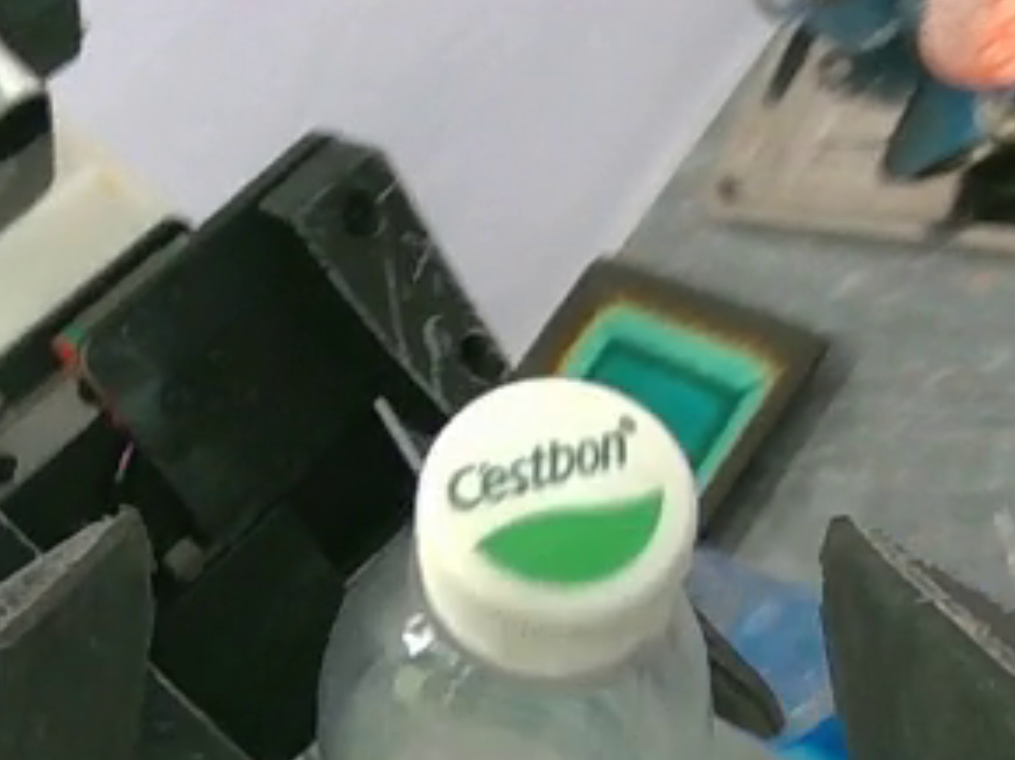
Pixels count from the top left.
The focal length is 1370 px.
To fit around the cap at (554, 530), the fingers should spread 3 centimeters.
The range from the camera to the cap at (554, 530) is 15 centimeters.
